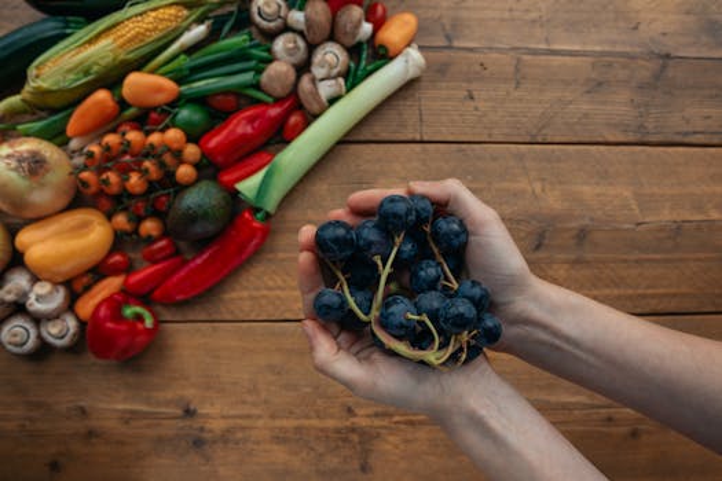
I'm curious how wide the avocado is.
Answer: Approximately 59mm
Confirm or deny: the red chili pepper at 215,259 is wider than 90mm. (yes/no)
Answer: No
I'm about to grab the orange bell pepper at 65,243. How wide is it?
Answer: Approximately 71mm
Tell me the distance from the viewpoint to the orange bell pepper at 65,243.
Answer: Approximately 852mm
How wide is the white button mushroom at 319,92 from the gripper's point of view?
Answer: Approximately 45mm
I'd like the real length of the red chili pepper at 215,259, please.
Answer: Approximately 154mm
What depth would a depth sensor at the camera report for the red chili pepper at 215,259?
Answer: Approximately 882mm
